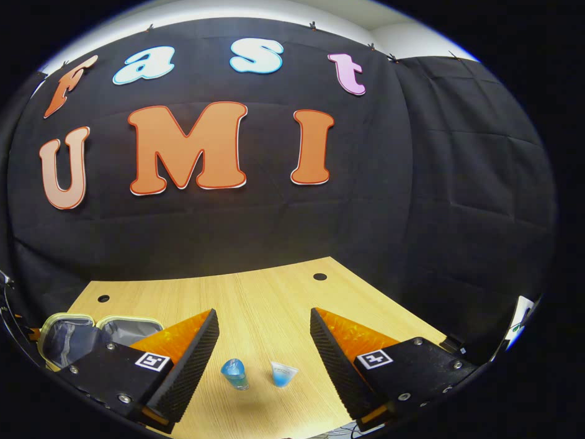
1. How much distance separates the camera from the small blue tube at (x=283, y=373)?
9.9 inches
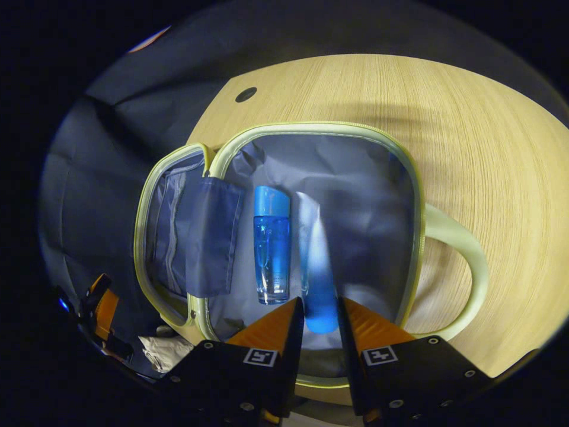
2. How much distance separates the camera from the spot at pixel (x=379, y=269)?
6.3 inches
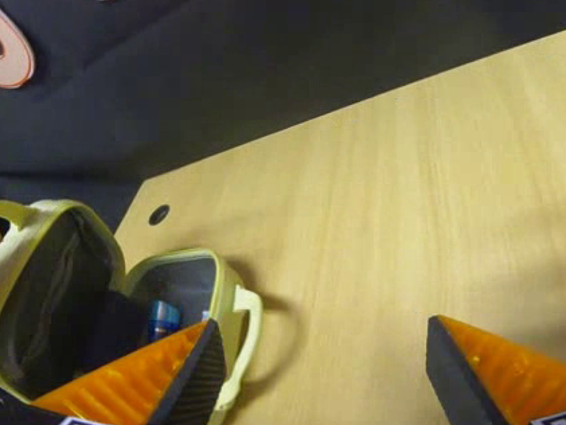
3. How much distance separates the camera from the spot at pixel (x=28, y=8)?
20.8 inches
